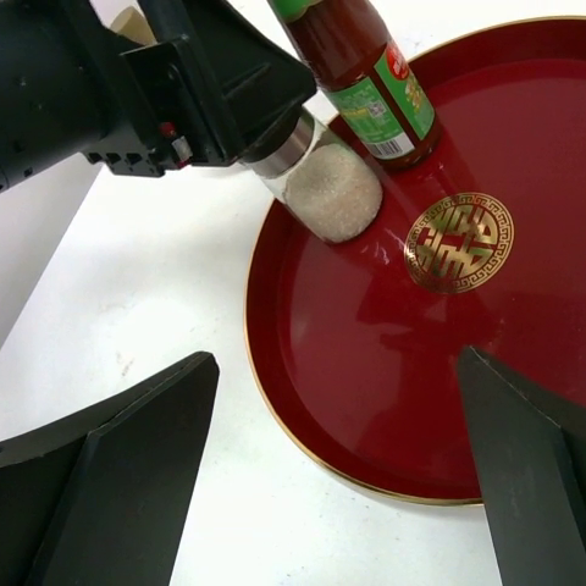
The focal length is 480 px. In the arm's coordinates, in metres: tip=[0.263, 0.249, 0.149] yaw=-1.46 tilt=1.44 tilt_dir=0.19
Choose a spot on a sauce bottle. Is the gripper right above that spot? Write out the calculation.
Sauce bottle: at (341, 37)
Spot straight below the gripper: (476, 443)
Offset right in the image ≈ -0.004 m
Offset up in the image ≈ 0.191 m
Image right, in the arm's axes = (cos(yaw), sin(yaw)) = (cos(-1.46), sin(-1.46)) = (0.111, -0.994)
Image up, in the arm's axes = (-sin(yaw), cos(yaw)) = (0.994, 0.111)
Move = offset right × image right + offset up × image up = -0.004 × (0.111, -0.994) + 0.191 × (0.994, 0.111) = (0.189, 0.025) m
New position = tip + move = (0.263, 0.249) + (0.189, 0.025) = (0.452, 0.274) m
Distance to move = √(0.189² + 0.025²) = 0.191 m
Lined up (within 0.02 m)? 0.191 ≥ 0.02, so no
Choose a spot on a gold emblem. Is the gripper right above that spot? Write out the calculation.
Gold emblem: at (460, 241)
Spot straight below the gripper: (476, 443)
Offset right in the image ≈ 0.010 m, after correcting for the viewing angle (in raw pixels, the point is left of the landing spot)
Offset up in the image ≈ 0.119 m
Image right, in the arm's axes = (cos(yaw), sin(yaw)) = (cos(-1.46), sin(-1.46)) = (0.111, -0.994)
Image up, in the arm's axes = (-sin(yaw), cos(yaw)) = (0.994, 0.111)
Move = offset right × image right + offset up × image up = 0.010 × (0.111, -0.994) + 0.119 × (0.994, 0.111) = (0.119, 0.003) m
New position = tip + move = (0.263, 0.249) + (0.119, 0.003) = (0.382, 0.252) m
Distance to move = √(0.119² + 0.003²) = 0.119 m
Lined up (within 0.02 m)? 0.119 ≥ 0.02, so no
